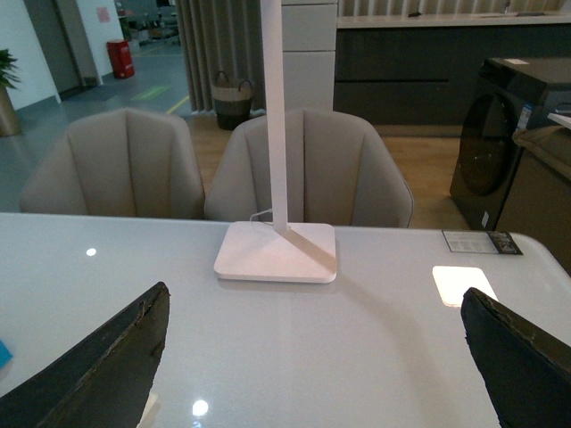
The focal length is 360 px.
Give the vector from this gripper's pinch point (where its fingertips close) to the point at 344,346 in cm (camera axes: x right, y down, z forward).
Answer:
(8.1, 17.1, 43.5)

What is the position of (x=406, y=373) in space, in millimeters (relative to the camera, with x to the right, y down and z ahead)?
(169, 217, 494)

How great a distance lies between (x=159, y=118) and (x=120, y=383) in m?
0.945

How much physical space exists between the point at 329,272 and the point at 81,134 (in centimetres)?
75.8

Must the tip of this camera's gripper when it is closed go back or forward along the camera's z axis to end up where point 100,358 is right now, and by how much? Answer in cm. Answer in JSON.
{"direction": "back", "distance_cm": 3.1}

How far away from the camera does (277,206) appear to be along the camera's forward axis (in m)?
0.705

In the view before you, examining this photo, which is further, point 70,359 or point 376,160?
point 376,160

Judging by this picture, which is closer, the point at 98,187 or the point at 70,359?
the point at 70,359

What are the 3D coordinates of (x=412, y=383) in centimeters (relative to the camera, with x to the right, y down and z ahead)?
(17.2, 22.5, 48.0)

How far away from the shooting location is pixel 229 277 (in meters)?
0.659

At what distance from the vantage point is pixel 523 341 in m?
0.076

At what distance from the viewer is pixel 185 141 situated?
0.932 metres

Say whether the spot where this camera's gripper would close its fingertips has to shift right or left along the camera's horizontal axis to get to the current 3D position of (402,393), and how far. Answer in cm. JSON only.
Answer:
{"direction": "right", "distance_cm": 14.8}

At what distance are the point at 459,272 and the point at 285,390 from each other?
0.403 m

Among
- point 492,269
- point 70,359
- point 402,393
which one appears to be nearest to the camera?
point 70,359

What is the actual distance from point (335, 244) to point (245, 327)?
0.278 m

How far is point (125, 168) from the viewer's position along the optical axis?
0.971 m

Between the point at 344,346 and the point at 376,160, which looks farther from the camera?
the point at 376,160

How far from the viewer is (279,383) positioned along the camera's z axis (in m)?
0.487

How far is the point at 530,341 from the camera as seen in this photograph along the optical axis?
0.075 meters

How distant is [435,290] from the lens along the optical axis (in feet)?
2.064

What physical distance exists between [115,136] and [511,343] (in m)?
1.032

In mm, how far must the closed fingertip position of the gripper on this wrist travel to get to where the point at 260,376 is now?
445

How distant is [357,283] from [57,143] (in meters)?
0.854

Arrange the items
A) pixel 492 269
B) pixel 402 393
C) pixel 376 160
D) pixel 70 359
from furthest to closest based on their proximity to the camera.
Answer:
pixel 376 160
pixel 492 269
pixel 402 393
pixel 70 359

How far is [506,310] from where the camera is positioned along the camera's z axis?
0.282 feet

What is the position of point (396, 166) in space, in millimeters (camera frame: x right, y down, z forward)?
(270, -127, 865)
